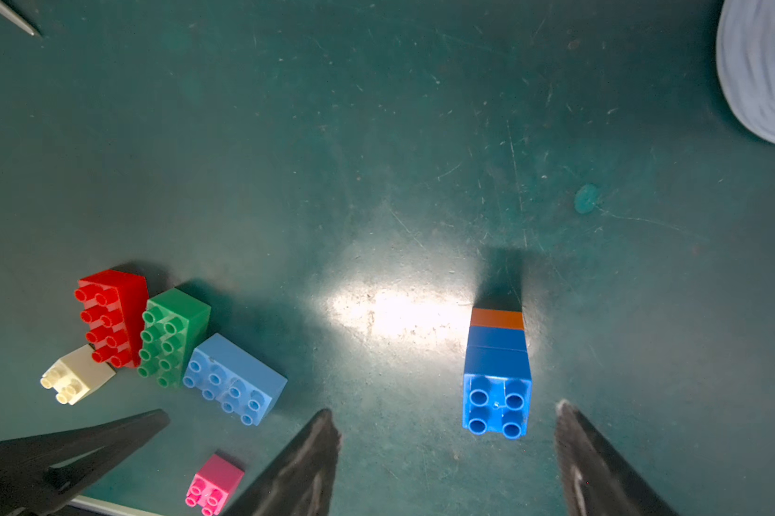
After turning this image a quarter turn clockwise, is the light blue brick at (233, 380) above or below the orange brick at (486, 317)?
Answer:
above
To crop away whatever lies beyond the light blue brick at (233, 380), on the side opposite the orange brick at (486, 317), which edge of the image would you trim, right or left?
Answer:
left
